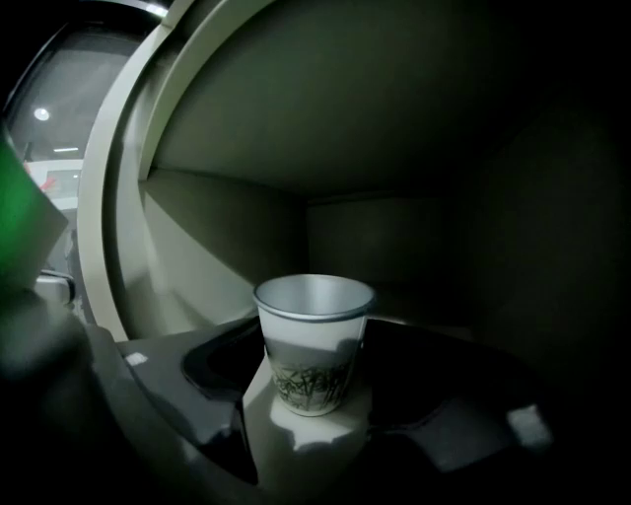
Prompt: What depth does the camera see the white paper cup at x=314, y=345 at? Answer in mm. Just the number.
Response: 59

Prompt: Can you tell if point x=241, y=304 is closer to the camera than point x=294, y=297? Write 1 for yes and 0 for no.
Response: 0

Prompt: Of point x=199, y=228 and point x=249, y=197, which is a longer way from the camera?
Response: point x=249, y=197

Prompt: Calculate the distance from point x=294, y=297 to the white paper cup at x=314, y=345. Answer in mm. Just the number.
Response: 44

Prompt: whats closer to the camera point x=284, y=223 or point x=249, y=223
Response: point x=249, y=223

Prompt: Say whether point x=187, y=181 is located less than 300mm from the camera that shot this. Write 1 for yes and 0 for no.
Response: 1

